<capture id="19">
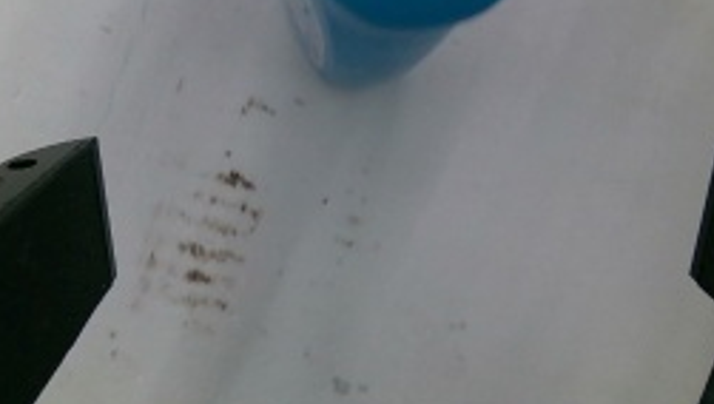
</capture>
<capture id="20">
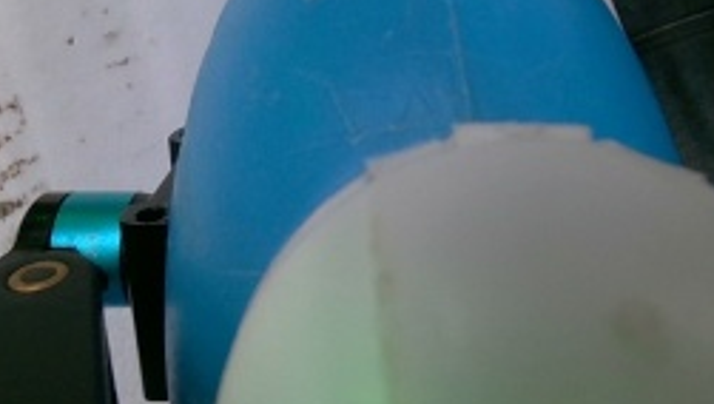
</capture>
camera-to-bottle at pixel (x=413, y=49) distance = 87 millimeters
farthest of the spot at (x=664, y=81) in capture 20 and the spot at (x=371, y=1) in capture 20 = the spot at (x=664, y=81) in capture 20
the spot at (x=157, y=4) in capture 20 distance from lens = 223 millimeters
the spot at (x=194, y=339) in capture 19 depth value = 276 millimeters
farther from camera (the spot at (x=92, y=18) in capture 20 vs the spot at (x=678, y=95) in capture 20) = the spot at (x=678, y=95) in capture 20
